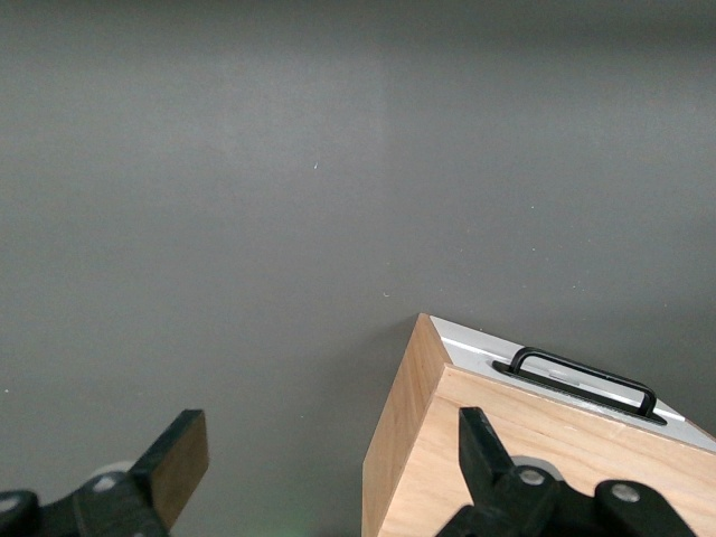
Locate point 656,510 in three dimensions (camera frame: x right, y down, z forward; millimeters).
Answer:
(62, 50, 91)

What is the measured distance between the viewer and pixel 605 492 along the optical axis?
9.8 centimetres

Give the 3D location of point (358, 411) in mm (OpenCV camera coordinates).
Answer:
(-4, 208, 653)

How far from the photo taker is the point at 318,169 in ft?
1.957

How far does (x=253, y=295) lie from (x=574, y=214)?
0.468m

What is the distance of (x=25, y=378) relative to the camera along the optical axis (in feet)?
2.129

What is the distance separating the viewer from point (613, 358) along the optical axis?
634 millimetres

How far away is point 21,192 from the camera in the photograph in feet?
1.985

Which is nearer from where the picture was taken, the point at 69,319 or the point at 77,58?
the point at 77,58

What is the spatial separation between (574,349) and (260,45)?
0.613 m

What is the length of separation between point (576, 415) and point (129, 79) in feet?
2.230

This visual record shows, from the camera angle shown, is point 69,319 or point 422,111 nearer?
point 422,111

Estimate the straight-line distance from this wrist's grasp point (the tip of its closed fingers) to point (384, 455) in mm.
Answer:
416

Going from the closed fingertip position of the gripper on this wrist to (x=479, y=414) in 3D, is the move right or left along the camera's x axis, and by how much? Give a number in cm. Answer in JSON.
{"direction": "right", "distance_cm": 4.9}

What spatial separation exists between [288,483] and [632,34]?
31.66 inches

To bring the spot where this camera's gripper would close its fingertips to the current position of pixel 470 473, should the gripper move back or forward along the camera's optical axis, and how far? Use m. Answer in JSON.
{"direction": "back", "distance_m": 0.029}

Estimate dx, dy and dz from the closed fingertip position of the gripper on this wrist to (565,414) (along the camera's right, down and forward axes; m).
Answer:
(0.211, 0.077, 0.260)

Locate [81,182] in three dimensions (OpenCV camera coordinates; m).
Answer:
(-0.393, -0.127, 0.602)

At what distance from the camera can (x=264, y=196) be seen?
0.603 meters

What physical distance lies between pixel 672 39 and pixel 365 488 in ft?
2.379

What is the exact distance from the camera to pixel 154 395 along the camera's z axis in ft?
2.139

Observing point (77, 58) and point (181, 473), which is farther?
point (77, 58)

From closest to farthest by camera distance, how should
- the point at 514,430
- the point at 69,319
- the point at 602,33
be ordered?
the point at 514,430, the point at 602,33, the point at 69,319

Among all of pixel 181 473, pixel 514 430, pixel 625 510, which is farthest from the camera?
pixel 514 430

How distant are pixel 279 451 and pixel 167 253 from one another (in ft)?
1.120

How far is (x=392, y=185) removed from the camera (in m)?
0.599

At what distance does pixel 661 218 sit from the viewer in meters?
0.602
